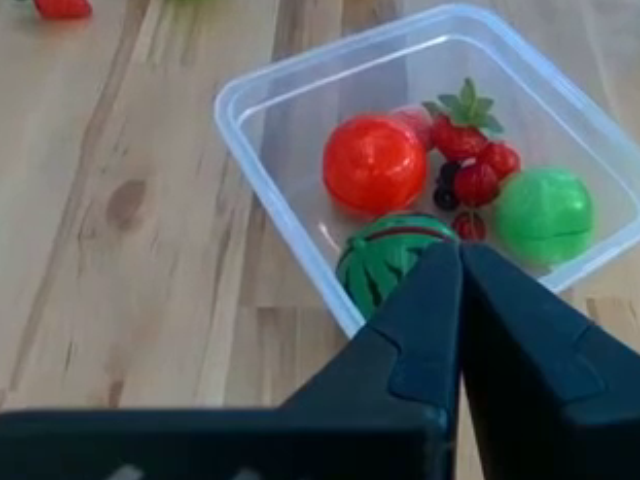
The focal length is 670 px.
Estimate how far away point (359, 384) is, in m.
0.06
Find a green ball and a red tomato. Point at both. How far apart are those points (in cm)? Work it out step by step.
Green ball: pixel (546, 204), depth ≈ 34.2 cm
Red tomato: pixel (373, 165), depth ≈ 35.0 cm
Gap in the image plane ≈ 9.1 cm
Depth gap = 35.0 - 34.2 = 0.8 cm
Total distance = sqrt(gap in the image plane^2 + depth gap^2) = sqrt(9.1^2 + 0.8^2) = 9.1 cm
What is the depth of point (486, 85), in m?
0.43
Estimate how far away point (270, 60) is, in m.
0.46
